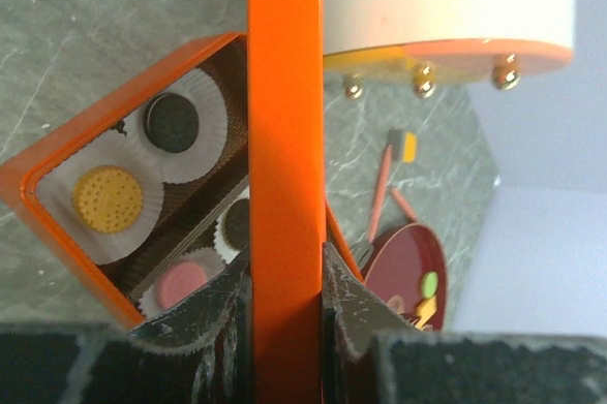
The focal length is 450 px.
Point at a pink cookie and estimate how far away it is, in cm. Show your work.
Location: (184, 278)
Endpoints: (156, 296), (201, 266)
Apparent size = √((201 - 156)² + (296 - 266)²) = 54 px
True size ≈ 4.3 cm
Distance from the camera = focal length × true size / apparent size = 450 × 4.3 / 54 = 35.8 cm
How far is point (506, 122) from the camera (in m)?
0.87
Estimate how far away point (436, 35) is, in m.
0.29
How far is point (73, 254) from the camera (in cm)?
26.7
